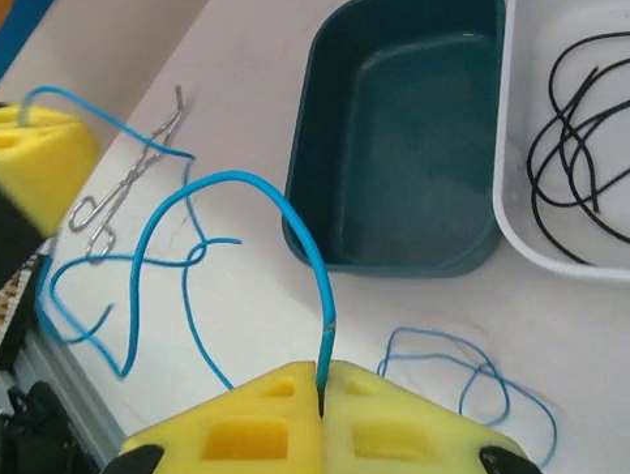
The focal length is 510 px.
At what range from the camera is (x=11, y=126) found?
0.185 meters

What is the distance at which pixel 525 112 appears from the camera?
368 mm

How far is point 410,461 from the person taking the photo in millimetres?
64

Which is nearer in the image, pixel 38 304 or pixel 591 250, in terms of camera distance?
pixel 591 250

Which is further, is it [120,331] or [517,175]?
[120,331]

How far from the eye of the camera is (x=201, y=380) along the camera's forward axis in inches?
18.47

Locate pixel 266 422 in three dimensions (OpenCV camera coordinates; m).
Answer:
(-0.007, 0.026, 0.073)

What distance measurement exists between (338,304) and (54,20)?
0.493 meters

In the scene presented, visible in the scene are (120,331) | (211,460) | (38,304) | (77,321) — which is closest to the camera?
(211,460)

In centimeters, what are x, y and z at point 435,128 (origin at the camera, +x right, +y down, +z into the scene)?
(10.1, -9.1, 42.6)

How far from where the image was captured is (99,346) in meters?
0.550

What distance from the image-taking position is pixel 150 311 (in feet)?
1.735

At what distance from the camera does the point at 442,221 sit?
0.397 metres

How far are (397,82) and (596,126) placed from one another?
0.172m

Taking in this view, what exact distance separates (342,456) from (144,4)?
0.728 meters

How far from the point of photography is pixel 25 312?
61.8cm

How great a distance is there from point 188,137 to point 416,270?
1.176 ft

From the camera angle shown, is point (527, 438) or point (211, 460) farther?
point (527, 438)

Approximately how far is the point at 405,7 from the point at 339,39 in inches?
2.48

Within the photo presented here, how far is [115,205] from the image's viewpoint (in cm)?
61.2

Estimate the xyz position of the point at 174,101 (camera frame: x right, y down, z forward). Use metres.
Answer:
(-0.173, -0.167, 0.620)

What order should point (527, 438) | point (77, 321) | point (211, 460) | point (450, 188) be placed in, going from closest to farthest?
point (211, 460)
point (527, 438)
point (450, 188)
point (77, 321)

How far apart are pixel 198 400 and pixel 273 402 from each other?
0.418 metres
